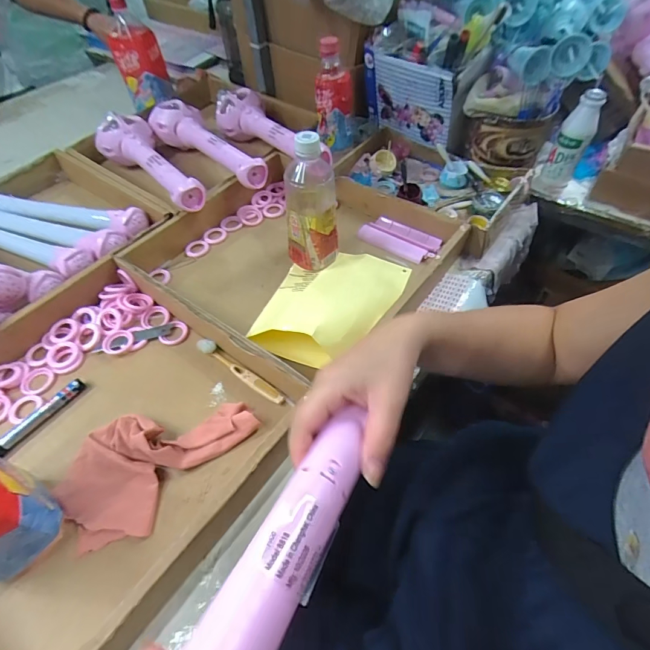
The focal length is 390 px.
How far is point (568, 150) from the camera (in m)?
0.616
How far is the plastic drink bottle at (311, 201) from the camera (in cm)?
52.7
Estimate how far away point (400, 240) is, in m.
0.604
